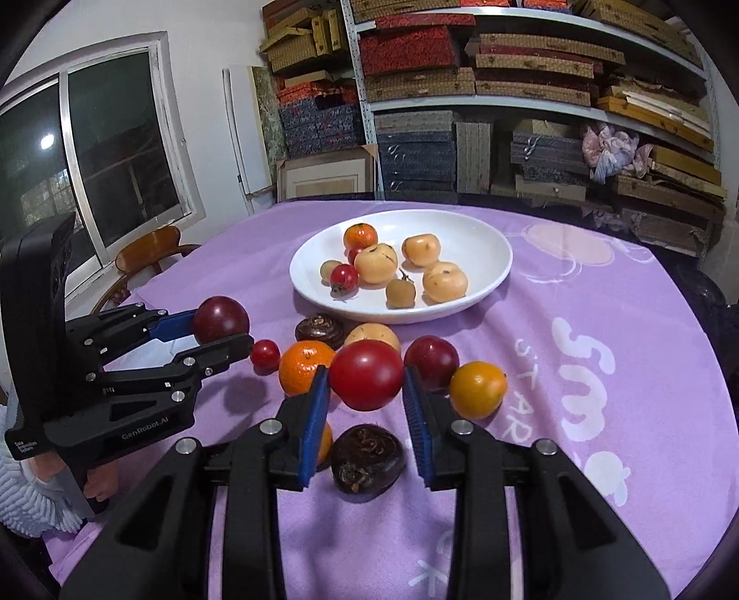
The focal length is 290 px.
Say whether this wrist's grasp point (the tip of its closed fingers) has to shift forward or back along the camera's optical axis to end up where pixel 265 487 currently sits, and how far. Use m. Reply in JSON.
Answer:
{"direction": "back", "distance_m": 0.075}

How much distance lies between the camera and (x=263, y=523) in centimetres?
4.4

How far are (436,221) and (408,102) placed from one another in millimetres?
1079

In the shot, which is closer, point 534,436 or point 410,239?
point 534,436

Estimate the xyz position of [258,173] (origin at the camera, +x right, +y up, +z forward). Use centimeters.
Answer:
(-63.7, 78.7, 149.7)

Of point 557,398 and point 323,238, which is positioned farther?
point 323,238

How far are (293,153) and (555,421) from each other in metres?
1.864

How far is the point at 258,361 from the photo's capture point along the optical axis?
22.8 centimetres

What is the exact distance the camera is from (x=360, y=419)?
0.615ft

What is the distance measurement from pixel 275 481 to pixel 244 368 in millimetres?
202

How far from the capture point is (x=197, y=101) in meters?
1.002

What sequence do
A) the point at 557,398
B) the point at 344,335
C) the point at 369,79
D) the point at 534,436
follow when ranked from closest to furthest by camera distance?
the point at 534,436
the point at 557,398
the point at 344,335
the point at 369,79

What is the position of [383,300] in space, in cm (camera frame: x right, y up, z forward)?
(1.9, 0.4, 28.8)

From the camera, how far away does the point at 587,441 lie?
5.13 inches

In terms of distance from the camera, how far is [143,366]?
0.259 m

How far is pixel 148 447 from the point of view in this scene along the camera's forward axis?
17.2 cm

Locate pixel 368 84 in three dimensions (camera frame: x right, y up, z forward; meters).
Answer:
(0.018, 1.078, 1.083)

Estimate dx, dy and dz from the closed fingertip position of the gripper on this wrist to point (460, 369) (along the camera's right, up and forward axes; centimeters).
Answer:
(6.1, -0.5, 4.4)

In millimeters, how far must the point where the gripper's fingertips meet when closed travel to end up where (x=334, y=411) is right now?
82

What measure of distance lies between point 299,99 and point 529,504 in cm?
187.3

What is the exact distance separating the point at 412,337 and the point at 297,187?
4.975 ft

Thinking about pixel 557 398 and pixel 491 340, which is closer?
pixel 557 398

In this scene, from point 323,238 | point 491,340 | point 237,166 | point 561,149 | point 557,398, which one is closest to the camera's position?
point 557,398

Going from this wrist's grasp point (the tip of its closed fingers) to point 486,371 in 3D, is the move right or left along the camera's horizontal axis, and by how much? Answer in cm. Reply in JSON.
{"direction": "right", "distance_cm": 7.5}

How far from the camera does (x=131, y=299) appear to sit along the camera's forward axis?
427 millimetres

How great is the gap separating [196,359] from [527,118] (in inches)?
57.49

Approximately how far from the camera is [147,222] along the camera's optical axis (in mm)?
1064
